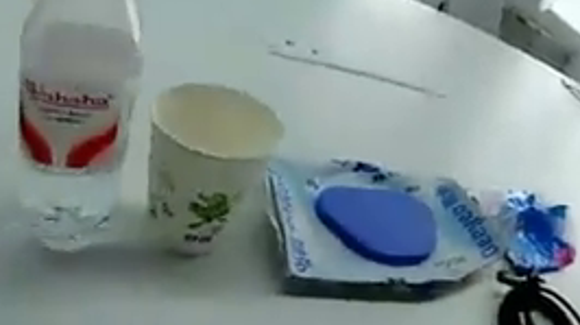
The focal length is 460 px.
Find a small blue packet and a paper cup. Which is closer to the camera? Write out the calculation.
Small blue packet: at (317, 251), depth ≈ 29.1 cm
Paper cup: at (214, 134), depth ≈ 25.2 cm
Comparison: 25.2 < 29.1
Answer: paper cup
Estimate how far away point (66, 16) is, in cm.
15.4
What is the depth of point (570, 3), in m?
2.122
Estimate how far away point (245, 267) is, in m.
0.275
